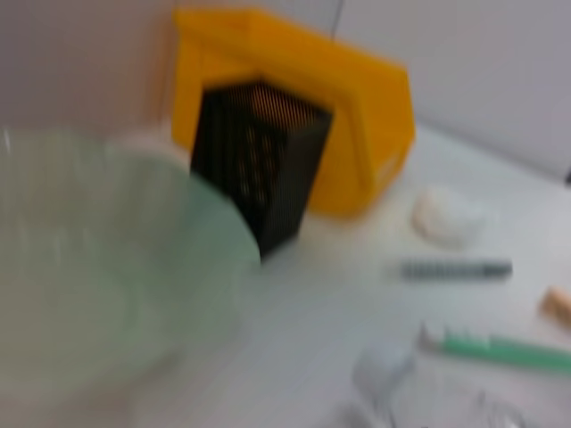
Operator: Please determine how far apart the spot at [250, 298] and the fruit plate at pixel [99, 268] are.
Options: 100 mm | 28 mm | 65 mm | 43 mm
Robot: 100 mm
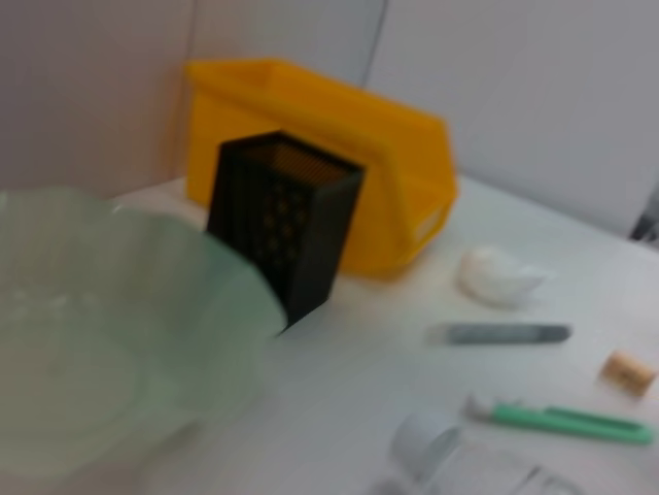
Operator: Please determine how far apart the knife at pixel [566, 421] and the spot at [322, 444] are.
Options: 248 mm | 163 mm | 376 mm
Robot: 163 mm
